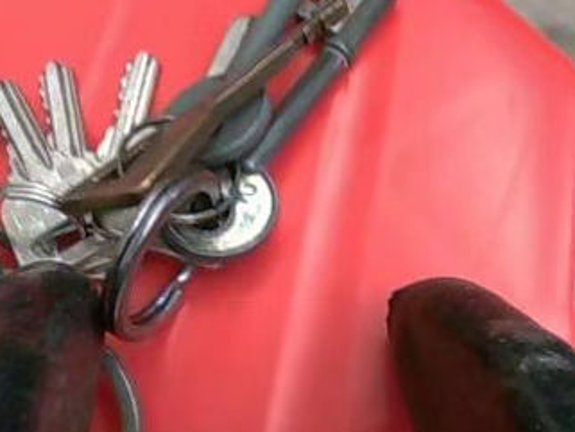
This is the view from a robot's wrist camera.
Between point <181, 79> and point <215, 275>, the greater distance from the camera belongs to point <181, 79>.
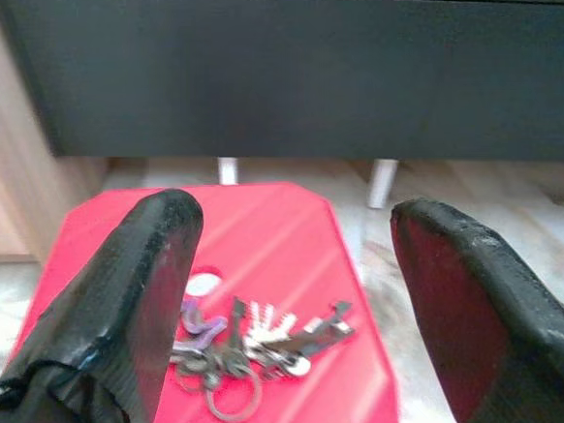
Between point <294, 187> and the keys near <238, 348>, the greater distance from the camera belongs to point <294, 187>.
